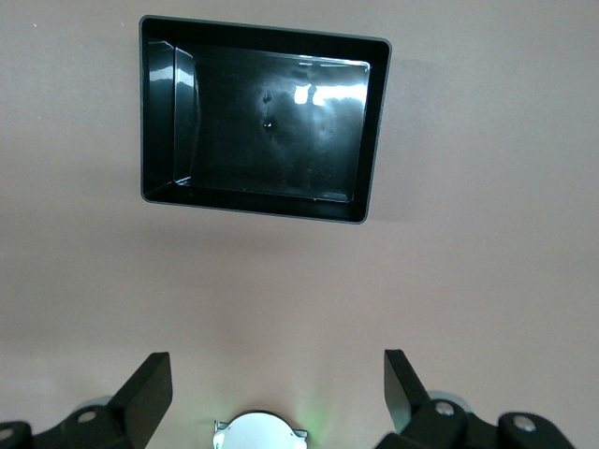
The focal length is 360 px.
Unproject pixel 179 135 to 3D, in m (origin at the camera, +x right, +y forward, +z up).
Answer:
(-0.199, 0.586, 0.147)

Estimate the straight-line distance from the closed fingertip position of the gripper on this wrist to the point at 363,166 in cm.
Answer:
42.7

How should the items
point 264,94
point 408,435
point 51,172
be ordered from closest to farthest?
1. point 408,435
2. point 264,94
3. point 51,172

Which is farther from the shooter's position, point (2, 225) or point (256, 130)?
point (2, 225)

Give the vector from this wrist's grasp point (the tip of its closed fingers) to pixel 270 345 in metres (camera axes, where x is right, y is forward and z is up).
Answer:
(-0.049, 0.510, -0.163)

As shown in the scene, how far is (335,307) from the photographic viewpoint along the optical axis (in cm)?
64.7

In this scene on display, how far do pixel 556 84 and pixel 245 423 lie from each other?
2.587 feet

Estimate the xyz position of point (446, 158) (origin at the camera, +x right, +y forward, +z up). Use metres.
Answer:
(0.230, 0.571, 0.107)

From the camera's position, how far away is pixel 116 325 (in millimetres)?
677

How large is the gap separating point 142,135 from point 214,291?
0.969 feet

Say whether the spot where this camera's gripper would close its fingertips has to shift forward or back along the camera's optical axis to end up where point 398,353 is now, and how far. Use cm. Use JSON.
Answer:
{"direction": "back", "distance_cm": 1.9}

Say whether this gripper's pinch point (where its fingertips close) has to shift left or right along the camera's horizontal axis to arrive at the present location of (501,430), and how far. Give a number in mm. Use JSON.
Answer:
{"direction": "right", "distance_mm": 64}

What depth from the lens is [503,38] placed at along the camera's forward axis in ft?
1.714

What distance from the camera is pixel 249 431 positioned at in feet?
2.253

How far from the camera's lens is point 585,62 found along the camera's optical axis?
1.723 ft

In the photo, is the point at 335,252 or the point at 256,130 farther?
the point at 335,252

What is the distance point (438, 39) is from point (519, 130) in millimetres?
187

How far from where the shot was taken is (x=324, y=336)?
2.175 ft

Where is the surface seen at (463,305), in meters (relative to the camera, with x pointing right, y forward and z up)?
(0.285, 0.634, -0.140)

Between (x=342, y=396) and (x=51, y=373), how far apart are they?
57.7cm

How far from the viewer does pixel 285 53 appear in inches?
21.51

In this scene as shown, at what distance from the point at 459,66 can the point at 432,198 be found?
0.201 metres

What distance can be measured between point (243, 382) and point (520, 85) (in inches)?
27.35

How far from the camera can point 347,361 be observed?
675 mm

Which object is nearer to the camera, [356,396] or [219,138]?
[219,138]

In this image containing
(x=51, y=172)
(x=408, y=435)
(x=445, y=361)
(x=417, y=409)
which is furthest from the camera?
(x=445, y=361)

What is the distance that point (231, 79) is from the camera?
560 millimetres
